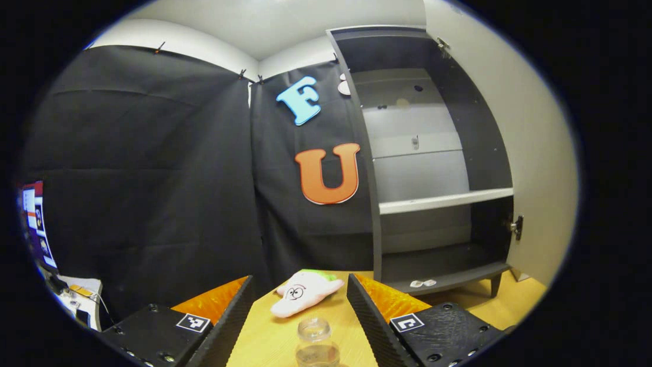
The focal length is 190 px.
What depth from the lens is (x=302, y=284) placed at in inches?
17.38

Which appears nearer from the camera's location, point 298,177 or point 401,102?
point 401,102

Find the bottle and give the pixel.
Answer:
[317,351]

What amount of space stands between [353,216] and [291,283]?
39.6cm

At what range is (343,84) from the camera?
876 millimetres

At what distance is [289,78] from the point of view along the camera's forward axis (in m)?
0.981

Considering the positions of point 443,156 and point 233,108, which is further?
point 233,108

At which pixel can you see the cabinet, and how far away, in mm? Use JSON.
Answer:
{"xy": [431, 175], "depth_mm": 545}

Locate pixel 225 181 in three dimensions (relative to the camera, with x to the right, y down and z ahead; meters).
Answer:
(-0.461, -0.015, 0.775)

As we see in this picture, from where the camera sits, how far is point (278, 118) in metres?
0.963

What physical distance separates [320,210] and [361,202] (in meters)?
0.183

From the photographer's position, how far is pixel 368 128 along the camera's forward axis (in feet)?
2.023

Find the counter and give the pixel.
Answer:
[272,346]

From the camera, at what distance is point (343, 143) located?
2.704ft

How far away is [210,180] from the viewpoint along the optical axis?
2.360 ft

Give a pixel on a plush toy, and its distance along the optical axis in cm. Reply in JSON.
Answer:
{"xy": [305, 291], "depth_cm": 41.8}

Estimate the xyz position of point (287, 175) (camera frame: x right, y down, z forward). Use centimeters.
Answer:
(-18.3, -4.3, 88.5)

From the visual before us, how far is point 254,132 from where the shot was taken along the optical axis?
94.4 centimetres

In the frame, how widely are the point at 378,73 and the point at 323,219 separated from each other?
739 millimetres

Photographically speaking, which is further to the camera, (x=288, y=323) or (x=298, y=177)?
(x=298, y=177)

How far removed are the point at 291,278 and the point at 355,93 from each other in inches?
22.72
